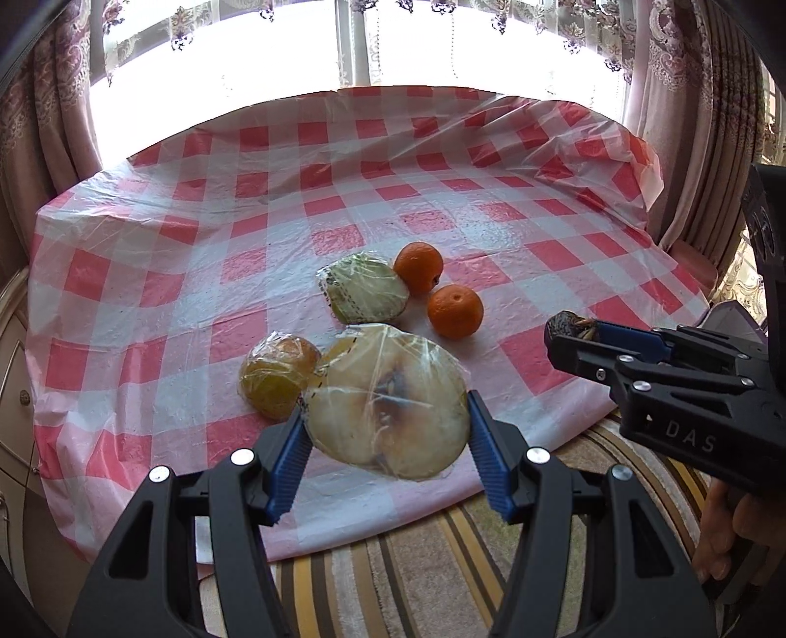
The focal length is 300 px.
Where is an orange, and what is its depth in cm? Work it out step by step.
Pixel: (454, 306)
Edges: (431, 324), (480, 298)
Size in pixels = √((480 − 431)² + (324 − 298)²) = 55 px
Physical size ≈ 4.0 cm
Depth = focal length × physical size / size in pixels = 300 × 4.0 / 55 = 21.8 cm
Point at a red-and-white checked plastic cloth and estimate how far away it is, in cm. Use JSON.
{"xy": [167, 262], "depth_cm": 31.1}
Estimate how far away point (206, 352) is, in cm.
22.8
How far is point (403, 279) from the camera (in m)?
0.24
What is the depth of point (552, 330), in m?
0.15
